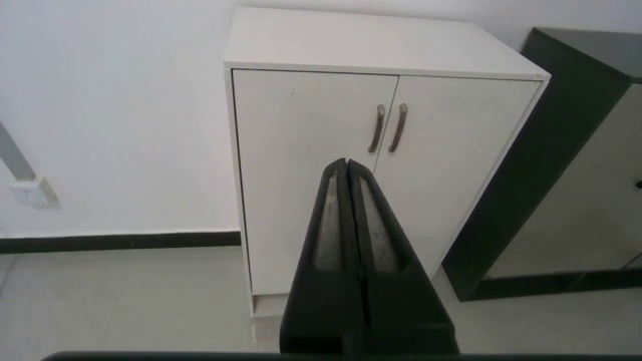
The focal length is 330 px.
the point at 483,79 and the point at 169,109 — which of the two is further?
the point at 169,109

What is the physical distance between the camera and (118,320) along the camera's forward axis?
929 mm

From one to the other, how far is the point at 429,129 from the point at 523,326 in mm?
883

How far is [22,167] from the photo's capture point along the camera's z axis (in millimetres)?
828

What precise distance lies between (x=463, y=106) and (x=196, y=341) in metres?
0.889

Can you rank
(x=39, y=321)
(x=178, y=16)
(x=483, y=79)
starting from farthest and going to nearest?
(x=39, y=321)
(x=178, y=16)
(x=483, y=79)

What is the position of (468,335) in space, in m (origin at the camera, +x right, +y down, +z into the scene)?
(0.463, 0.470, 1.022)

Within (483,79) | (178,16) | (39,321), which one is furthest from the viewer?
(39,321)

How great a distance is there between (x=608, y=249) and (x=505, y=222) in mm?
419

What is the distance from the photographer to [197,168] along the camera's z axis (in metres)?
0.901

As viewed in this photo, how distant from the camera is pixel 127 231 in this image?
103.6cm

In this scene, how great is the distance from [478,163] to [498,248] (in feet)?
1.190

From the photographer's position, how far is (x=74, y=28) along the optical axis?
0.641 m

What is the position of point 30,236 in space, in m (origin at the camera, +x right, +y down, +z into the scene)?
(-0.879, 0.157, 1.000)

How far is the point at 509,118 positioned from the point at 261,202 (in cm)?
46.5

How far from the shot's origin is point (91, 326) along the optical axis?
2.995 ft

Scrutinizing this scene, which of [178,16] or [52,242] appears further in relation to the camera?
[52,242]

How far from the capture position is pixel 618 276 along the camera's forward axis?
116.8 centimetres

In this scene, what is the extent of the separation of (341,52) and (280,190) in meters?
0.256

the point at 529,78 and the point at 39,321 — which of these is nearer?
the point at 529,78

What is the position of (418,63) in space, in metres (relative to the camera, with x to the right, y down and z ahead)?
(0.149, -0.183, 0.499)

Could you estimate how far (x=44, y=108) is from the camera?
2.433ft

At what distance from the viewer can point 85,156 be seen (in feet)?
2.743
